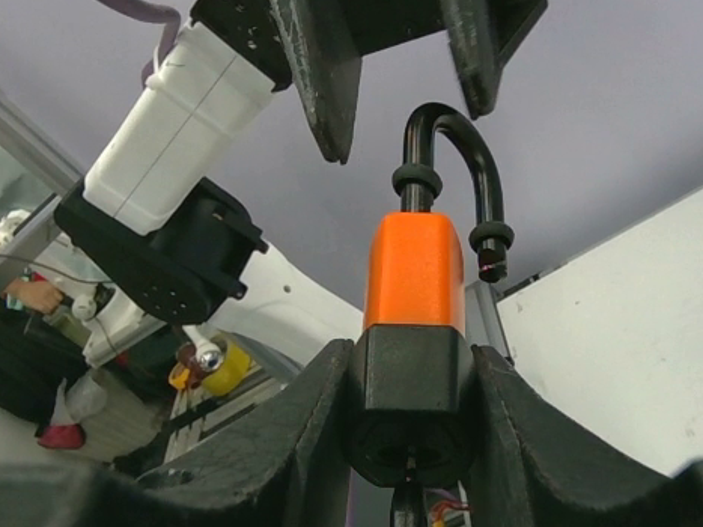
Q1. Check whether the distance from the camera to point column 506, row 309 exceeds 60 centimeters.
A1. yes

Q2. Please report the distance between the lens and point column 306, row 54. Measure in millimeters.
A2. About 157 millimeters from the camera.

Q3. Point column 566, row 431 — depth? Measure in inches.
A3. 3.5 inches from the camera.

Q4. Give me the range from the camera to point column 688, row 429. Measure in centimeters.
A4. I'd say 54.1 centimeters.

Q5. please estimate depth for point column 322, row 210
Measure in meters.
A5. 0.798 meters from the camera.

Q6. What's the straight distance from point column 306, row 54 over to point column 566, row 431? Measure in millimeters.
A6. The distance is about 108 millimeters.

